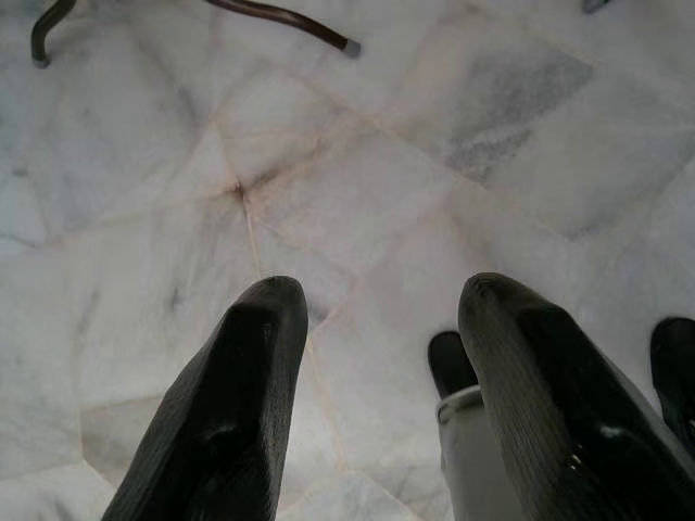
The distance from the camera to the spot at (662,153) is 651 mm.
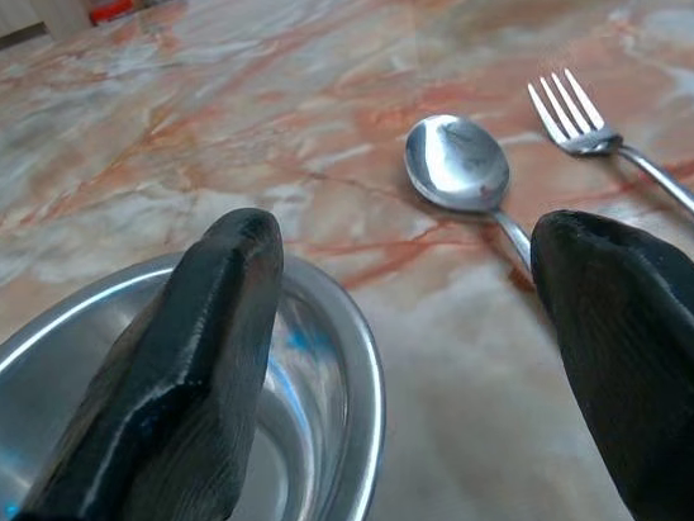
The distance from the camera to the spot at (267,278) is 89 mm.
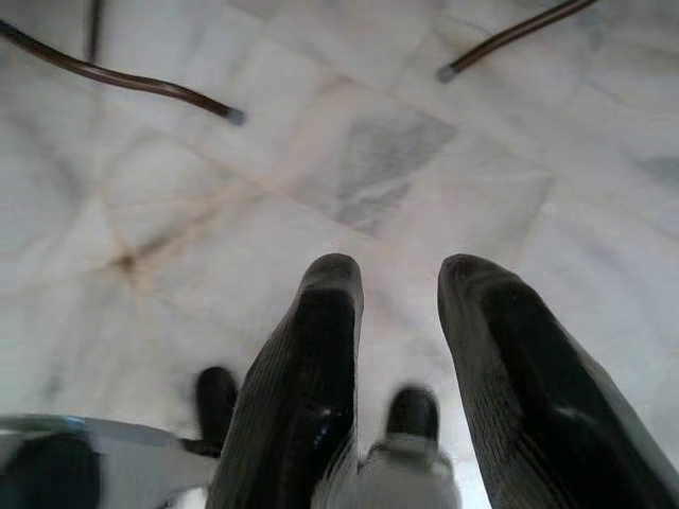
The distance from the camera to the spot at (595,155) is 760 mm.
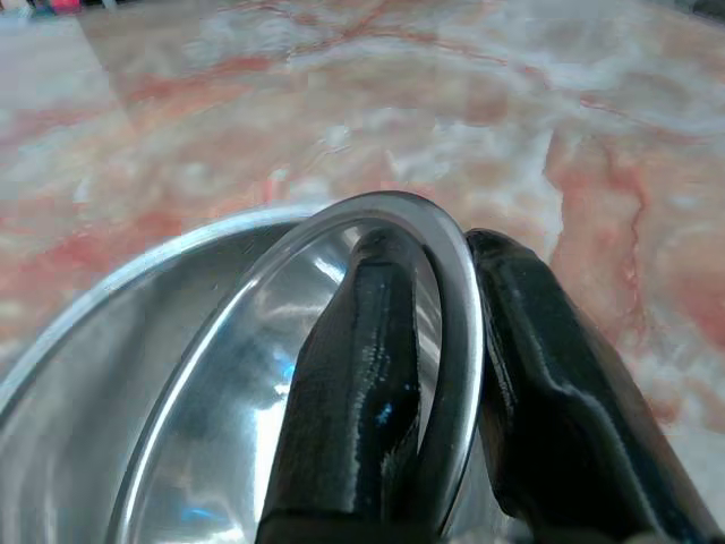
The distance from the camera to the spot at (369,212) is 115 mm.
